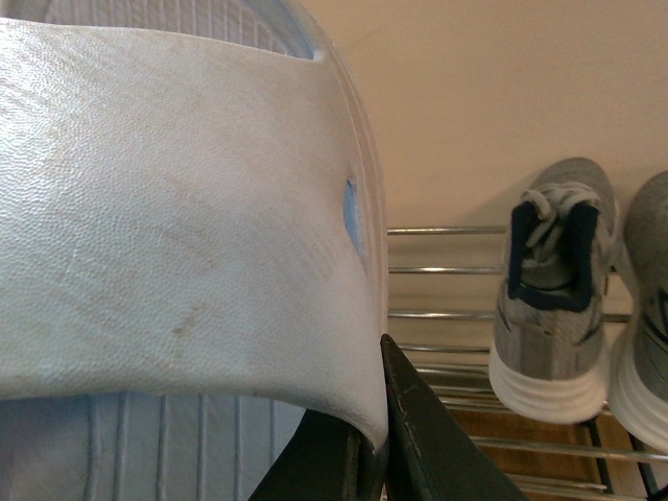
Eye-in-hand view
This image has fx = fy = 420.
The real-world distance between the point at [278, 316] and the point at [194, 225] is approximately 1.8 cm.
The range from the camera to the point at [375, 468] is 7.0 cm.
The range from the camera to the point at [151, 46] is 7.1 cm.
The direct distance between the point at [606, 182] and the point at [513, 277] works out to 17.4 cm.
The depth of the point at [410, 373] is 7.9 cm.
